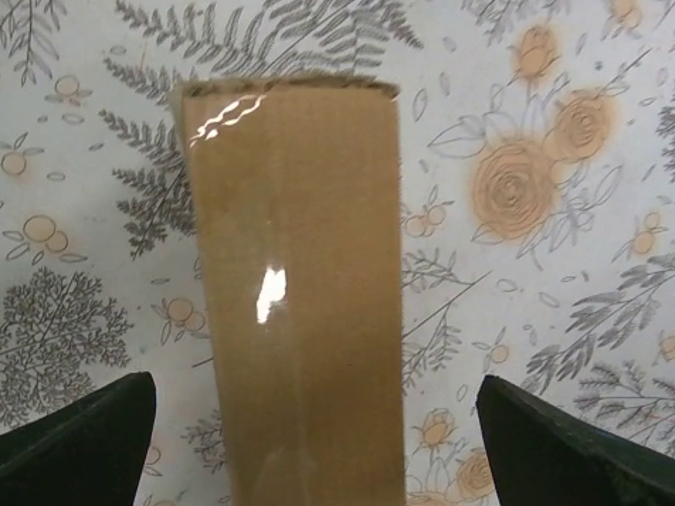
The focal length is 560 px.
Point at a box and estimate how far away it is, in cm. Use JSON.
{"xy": [294, 159], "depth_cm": 12.9}
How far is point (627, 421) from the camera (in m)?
0.297
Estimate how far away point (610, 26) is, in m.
0.236
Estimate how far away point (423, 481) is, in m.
0.277
